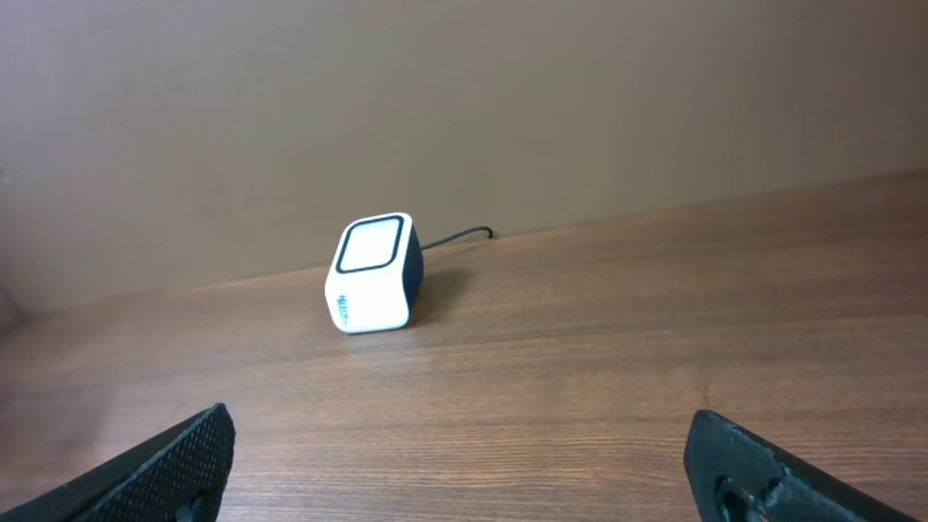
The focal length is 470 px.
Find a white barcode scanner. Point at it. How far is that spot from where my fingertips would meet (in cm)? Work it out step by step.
Where the fingertips would meet: at (458, 432), depth ≈ 9.5 cm
White barcode scanner: at (379, 267), depth ≈ 49.2 cm
Forward = object depth − fingertip depth = 49.2 − 9.5 = 39.7 cm
Right of the fingertips ≈ -8.4 cm
Down from the fingertips ≈ -2.6 cm
Distance = √(forward² + right² + down²) = √(39.7² + (-8.4)² + (-2.6)²) = 40.7 cm
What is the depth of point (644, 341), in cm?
38.4
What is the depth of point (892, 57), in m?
0.471
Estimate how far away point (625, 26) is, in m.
0.493
